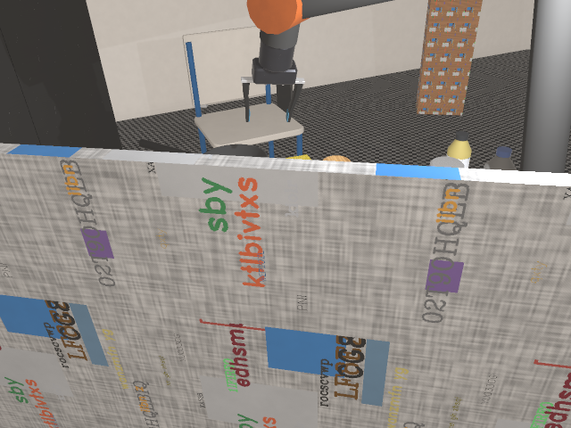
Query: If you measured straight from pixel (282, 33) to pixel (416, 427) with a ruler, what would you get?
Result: approximately 63.7cm
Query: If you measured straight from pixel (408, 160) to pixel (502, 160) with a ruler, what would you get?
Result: approximately 189.3cm
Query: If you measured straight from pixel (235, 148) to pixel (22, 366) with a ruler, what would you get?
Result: approximately 74.6cm
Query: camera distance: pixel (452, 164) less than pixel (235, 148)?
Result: yes
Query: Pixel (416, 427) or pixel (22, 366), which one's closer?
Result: pixel (416, 427)
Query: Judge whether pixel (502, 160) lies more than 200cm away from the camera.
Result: no
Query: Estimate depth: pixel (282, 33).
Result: approximately 80.2cm
